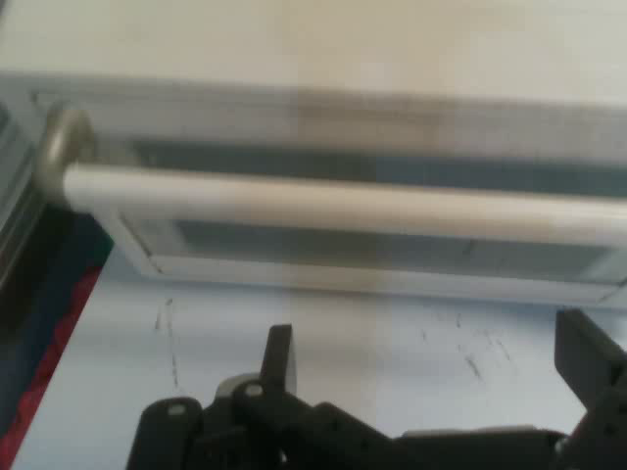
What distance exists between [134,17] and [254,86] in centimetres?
7.1

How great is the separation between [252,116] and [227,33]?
0.040 meters

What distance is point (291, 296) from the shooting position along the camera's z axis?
0.563 metres

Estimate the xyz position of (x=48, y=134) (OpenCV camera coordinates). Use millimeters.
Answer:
(-131, -49, 294)

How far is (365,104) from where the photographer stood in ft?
0.924

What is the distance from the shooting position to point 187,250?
1.614ft

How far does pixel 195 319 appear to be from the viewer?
0.552 metres

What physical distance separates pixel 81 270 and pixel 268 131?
407 millimetres

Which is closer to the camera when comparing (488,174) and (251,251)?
(488,174)

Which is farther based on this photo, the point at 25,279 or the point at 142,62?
the point at 25,279

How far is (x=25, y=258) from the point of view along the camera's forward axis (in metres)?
0.560

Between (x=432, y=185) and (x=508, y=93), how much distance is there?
80 millimetres

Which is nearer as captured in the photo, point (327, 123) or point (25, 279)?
point (327, 123)

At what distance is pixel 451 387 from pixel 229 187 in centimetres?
33.5

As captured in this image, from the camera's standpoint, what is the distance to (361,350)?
0.546 m

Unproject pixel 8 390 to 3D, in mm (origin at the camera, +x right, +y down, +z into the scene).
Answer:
(-280, 143, 548)

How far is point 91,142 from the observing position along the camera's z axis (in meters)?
0.317

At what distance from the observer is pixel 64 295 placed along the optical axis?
1.999 ft

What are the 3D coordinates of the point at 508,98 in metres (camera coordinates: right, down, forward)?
(0.090, -0.063, 0.275)

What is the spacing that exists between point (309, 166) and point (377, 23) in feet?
0.275

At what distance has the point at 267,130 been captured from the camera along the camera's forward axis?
0.303 m
